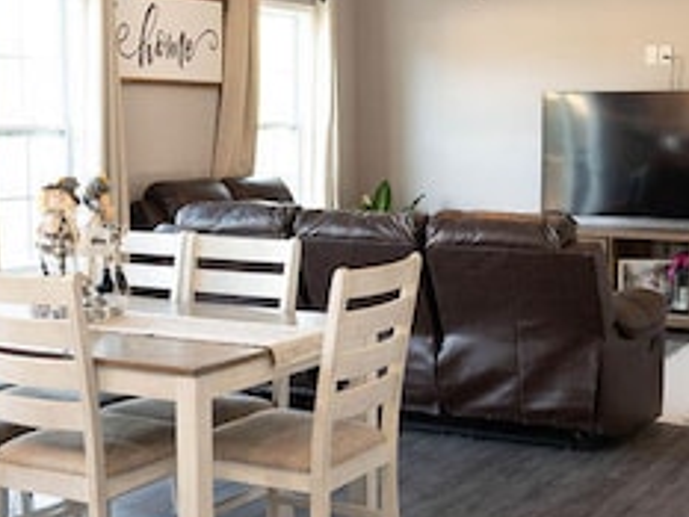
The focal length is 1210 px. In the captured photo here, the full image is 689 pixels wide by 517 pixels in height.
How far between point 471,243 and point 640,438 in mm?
1223

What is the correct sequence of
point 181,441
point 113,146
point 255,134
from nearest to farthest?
1. point 181,441
2. point 113,146
3. point 255,134

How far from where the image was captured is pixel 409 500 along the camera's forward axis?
14.5 feet

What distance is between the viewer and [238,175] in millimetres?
7625

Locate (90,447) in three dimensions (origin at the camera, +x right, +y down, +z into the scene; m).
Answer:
(-0.65, 0.49, 3.22)

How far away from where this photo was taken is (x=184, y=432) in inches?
123

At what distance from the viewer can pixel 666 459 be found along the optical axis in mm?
4868

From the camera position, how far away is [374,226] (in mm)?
4890

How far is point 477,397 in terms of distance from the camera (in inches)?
198

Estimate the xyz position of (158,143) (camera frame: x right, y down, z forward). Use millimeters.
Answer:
(-1070, -670, 7134)

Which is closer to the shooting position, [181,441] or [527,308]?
[181,441]

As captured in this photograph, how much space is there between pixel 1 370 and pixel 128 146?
3.73m

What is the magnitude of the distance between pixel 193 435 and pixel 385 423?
0.70 meters

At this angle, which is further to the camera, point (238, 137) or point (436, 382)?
point (238, 137)

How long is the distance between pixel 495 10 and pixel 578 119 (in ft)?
3.50

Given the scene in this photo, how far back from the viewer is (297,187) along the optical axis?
8.58m

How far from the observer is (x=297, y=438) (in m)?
3.44

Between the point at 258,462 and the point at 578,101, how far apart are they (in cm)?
534

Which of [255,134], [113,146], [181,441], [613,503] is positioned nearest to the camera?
[181,441]

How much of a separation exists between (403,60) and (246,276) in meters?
5.20

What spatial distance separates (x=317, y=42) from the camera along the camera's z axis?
27.9 ft

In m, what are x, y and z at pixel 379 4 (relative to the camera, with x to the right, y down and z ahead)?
(0.27, -1.88, 8.95)

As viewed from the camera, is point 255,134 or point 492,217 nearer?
point 492,217
